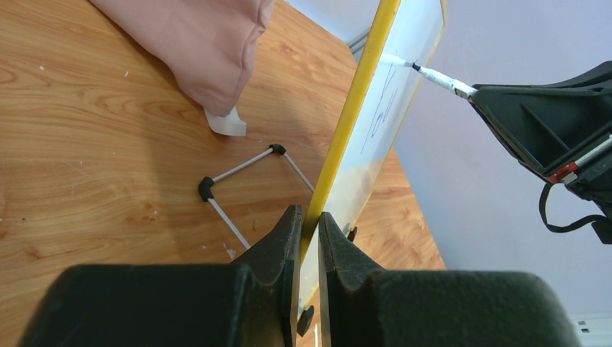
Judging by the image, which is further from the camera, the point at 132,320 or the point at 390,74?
the point at 390,74

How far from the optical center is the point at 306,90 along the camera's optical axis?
0.565 meters

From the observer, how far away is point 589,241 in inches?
26.37

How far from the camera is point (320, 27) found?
766 mm

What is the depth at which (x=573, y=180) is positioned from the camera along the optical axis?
0.228 metres

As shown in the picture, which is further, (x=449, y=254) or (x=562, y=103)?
(x=449, y=254)

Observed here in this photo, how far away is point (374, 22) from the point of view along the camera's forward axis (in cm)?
10.3

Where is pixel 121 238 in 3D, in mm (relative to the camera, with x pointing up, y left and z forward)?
(-45, 139, 225)

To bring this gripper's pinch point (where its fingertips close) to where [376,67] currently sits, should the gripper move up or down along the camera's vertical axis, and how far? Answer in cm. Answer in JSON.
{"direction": "up", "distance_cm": 5.7}

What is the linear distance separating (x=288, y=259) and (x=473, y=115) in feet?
2.752

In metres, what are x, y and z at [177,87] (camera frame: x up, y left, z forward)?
(0.095, 0.142, 0.328)

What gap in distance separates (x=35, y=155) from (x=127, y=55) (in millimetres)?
137

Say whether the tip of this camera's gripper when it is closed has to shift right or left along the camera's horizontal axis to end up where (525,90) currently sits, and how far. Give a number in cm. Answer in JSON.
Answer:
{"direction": "right", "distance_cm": 15.8}

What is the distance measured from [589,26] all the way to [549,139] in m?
0.678

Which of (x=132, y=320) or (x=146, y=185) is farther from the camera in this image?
(x=146, y=185)

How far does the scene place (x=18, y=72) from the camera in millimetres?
218

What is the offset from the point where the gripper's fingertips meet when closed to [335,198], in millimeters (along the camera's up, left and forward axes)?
(8, -12, 0)

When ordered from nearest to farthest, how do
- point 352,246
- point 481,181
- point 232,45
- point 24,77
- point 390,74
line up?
point 352,246, point 390,74, point 24,77, point 232,45, point 481,181

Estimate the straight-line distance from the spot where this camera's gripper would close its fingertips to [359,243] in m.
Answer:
0.356

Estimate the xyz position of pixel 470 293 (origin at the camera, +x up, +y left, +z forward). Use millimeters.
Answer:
(-12, -17, 33)

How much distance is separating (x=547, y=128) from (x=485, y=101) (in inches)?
1.94

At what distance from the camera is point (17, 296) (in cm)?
17.2

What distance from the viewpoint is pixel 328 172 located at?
0.127 meters

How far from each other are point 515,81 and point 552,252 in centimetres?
40.9

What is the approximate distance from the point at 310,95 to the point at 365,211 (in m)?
0.233

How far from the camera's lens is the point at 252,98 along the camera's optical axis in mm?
425

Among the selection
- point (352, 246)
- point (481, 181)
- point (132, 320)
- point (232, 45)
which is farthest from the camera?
point (481, 181)
